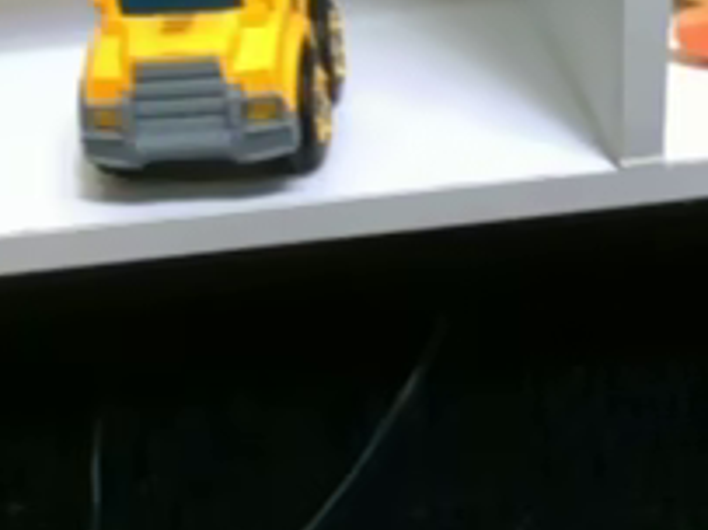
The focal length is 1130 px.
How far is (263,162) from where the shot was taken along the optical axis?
31.1 cm

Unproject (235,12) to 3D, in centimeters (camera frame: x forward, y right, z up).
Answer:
(28.9, -3.0, 6.3)

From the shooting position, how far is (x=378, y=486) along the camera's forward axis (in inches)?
13.40

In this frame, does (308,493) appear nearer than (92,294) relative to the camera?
Yes

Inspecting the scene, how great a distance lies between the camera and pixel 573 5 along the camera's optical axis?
335 mm

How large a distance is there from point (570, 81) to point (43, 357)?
214mm

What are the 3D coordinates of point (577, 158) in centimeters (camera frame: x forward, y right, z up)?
(30.3, 6.0, 2.8)

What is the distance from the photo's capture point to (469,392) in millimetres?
377

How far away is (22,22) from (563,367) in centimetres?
24.4

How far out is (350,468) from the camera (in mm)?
348

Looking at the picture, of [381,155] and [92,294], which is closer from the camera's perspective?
[381,155]

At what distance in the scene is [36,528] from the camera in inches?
13.33

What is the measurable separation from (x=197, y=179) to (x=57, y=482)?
115mm

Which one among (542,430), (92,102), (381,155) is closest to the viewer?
(92,102)

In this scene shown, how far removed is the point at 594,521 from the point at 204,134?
0.153 m

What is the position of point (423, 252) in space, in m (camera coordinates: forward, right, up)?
(0.460, 0.029, 0.005)

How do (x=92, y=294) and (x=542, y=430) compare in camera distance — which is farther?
(x=92, y=294)

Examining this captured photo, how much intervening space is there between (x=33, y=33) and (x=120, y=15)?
16.0cm

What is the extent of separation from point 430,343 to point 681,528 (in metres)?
0.121

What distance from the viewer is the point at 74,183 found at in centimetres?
31.7

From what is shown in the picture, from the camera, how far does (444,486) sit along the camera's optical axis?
1.107 ft

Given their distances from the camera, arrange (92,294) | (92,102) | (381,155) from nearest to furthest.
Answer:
(92,102) < (381,155) < (92,294)

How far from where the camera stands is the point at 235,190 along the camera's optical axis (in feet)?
0.997
